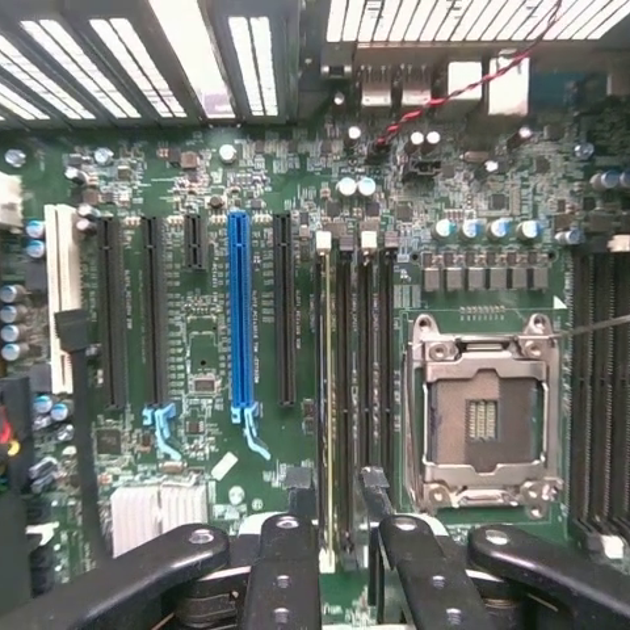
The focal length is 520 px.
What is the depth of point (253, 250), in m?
0.248
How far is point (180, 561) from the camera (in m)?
0.089
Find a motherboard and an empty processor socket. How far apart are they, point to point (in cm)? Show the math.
Motherboard: pixel (202, 355), depth ≈ 25.1 cm
Empty processor socket: pixel (479, 415), depth ≈ 25.2 cm
Difference in the image plane ≈ 13.8 cm
Depth difference = 25.2 - 25.1 = 0.1 cm
Straight-line distance = √(difference in the image plane² + depth difference²) = √(13.8² + 0.1²) = 13.8 cm
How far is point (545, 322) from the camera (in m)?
0.251
